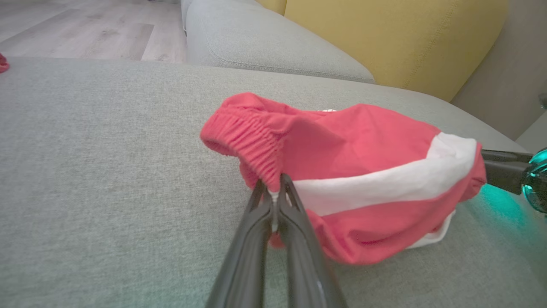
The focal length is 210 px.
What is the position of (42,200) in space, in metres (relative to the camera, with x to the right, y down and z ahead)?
(-0.133, 0.021, 0.113)

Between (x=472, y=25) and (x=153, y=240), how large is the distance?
2.941 ft

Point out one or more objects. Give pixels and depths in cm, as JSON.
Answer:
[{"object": "yellow backrest", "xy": [393, 38], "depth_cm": 67.5}, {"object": "shorts", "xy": [363, 170], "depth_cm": 11.5}]

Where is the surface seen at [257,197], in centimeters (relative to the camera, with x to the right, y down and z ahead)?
(-0.7, 1.4, 8.6)

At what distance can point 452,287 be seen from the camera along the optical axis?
0.455ft

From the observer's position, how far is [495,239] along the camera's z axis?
179mm

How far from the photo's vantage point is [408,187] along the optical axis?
4.30 inches

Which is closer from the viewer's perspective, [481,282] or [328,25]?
[481,282]

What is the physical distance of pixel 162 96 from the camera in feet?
0.703

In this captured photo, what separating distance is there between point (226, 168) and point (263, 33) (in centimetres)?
64.4

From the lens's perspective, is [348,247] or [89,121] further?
[89,121]

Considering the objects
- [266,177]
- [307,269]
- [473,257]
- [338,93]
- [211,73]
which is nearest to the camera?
[307,269]

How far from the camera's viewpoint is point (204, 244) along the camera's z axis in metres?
0.118

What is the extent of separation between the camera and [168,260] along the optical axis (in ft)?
0.356

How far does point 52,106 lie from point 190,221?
0.565ft

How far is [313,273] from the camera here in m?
0.059

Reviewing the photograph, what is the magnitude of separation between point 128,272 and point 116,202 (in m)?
0.044

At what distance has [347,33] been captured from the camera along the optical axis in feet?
2.824
